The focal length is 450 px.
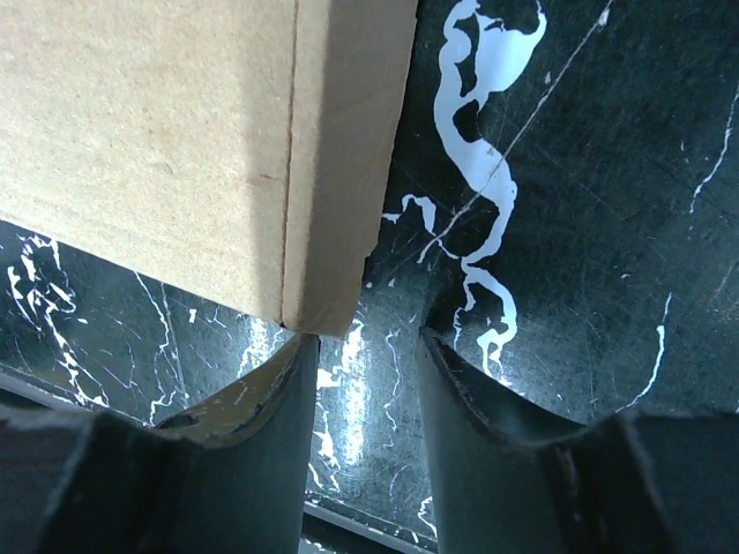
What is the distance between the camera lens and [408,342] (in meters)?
0.158

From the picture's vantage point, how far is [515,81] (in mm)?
108

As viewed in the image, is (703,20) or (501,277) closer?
(703,20)

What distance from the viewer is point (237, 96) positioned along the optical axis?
0.078m

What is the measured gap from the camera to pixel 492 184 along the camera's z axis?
0.122 metres

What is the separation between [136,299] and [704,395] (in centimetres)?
21.6

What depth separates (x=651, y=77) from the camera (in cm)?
9.8

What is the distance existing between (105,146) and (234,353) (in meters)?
0.117

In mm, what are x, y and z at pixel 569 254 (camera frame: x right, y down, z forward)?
(53, -7, 123)

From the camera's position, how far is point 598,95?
0.339 ft

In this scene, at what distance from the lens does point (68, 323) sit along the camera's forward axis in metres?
0.234

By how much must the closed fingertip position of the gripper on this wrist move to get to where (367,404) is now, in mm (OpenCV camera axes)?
(-1, 29, 31)

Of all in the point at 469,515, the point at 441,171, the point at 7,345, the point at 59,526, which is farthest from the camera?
the point at 7,345

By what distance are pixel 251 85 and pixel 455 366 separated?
7.3 cm

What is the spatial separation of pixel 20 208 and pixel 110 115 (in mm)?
48

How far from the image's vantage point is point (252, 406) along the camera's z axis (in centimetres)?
8.4

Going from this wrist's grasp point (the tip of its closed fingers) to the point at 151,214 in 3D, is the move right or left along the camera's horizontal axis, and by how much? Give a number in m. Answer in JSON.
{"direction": "left", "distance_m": 0.048}

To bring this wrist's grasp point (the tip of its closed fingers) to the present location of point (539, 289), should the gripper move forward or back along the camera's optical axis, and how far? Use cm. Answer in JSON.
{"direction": "back", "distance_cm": 1.8}

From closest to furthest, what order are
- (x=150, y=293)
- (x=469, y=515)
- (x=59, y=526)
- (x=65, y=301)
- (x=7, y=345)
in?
(x=59, y=526)
(x=469, y=515)
(x=150, y=293)
(x=65, y=301)
(x=7, y=345)

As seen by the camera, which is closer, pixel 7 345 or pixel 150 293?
pixel 150 293

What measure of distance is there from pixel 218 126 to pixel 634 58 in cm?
8.9

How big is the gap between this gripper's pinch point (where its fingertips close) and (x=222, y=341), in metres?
0.078

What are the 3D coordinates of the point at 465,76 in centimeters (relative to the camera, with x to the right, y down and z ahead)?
(2.3, -5.1, 11.2)

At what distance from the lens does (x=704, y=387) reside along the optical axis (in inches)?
4.99

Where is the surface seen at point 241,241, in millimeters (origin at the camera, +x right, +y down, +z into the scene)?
(-27, -8, 94)

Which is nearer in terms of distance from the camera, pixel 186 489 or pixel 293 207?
pixel 186 489

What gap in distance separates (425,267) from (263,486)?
0.277 feet
